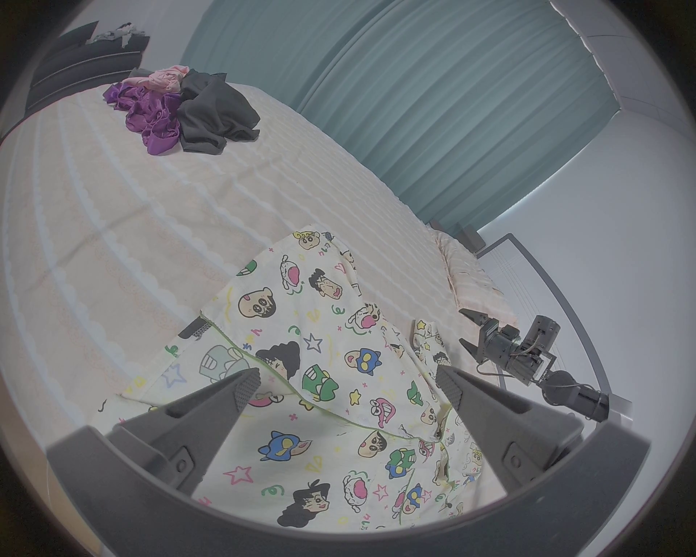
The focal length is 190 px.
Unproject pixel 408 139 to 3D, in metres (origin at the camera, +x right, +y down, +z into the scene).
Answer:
(0.442, -0.990, 1.118)

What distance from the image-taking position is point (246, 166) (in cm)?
34.2

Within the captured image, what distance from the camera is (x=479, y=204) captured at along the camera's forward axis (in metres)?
1.323

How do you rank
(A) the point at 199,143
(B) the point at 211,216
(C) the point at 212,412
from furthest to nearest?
(A) the point at 199,143
(B) the point at 211,216
(C) the point at 212,412

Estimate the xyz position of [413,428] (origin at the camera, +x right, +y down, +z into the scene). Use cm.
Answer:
(10.4, 23.6, 23.6)

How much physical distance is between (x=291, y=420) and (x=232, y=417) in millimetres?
121

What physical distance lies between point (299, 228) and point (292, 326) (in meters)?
0.198

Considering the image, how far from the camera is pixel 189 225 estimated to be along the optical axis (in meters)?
0.202

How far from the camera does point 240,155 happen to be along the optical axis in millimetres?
349

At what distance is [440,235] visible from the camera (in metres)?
1.122

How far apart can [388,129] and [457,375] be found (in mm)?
1524

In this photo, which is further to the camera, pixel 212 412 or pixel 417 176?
pixel 417 176

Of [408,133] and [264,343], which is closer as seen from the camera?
[264,343]

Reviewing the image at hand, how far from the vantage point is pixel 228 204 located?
263 mm

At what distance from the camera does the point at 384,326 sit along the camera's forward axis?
0.324 metres

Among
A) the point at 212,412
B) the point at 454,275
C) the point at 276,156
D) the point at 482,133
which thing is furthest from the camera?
the point at 482,133

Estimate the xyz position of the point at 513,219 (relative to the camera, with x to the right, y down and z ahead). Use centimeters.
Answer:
(129.8, -45.3, 111.9)

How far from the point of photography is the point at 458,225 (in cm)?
148.9

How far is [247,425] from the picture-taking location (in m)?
0.131

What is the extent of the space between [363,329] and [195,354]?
0.224 metres

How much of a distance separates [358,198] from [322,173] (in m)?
0.154

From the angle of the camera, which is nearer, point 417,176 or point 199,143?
point 199,143

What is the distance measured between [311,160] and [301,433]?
707 millimetres
